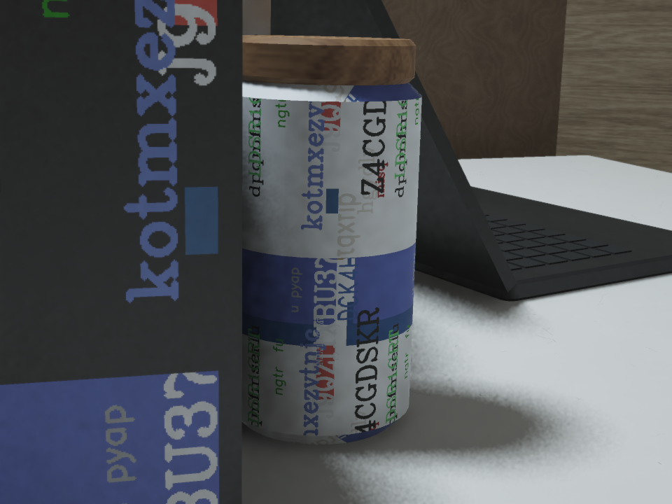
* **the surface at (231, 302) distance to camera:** 9.3 in
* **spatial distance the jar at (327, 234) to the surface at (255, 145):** 1.5 in
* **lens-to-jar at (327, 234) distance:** 13.3 in
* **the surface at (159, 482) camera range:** 9.5 in
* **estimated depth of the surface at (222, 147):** 8.9 in
